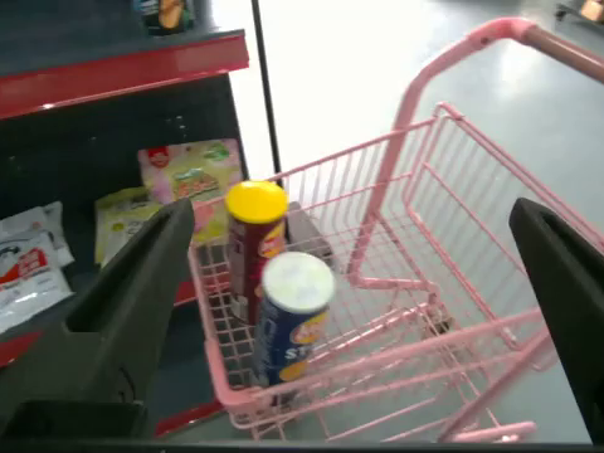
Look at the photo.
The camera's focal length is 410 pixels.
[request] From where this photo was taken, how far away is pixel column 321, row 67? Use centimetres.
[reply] 240.7
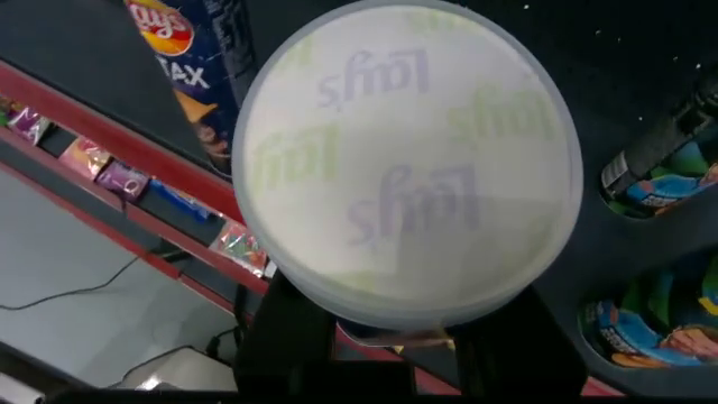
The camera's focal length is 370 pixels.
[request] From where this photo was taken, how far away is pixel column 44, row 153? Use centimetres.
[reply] 88.1
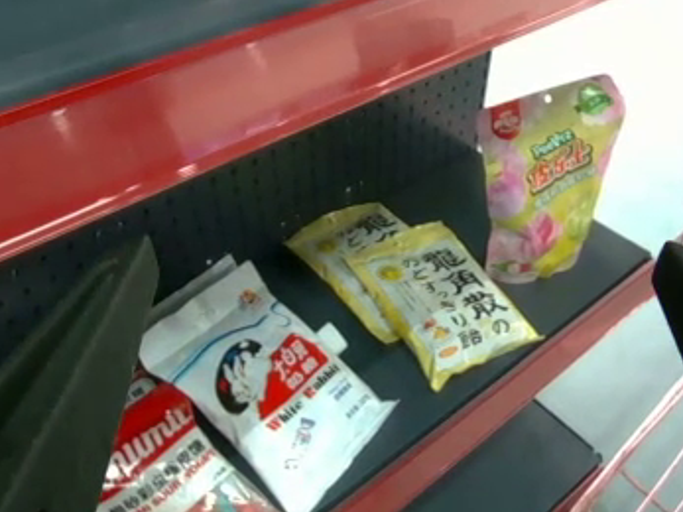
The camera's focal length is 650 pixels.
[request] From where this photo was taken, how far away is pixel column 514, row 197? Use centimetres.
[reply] 63.4
